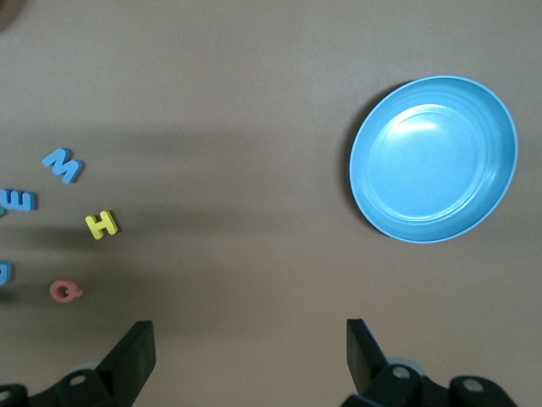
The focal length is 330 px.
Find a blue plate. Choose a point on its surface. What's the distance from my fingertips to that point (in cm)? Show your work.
Where the fingertips would meet: at (251, 324), depth ≈ 16.4 cm
Blue plate: at (434, 158), depth ≈ 40.2 cm
Forward = object depth − fingertip depth = 40.2 − 16.4 = 23.8 cm
Right of the fingertips ≈ 21.0 cm
Down from the fingertips ≈ -11.6 cm
Distance = √(forward² + right² + down²) = √(23.8² + 21.0² + (-11.6)²) = 33.8 cm
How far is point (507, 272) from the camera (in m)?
0.449
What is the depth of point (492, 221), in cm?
42.9
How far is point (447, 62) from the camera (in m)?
0.377
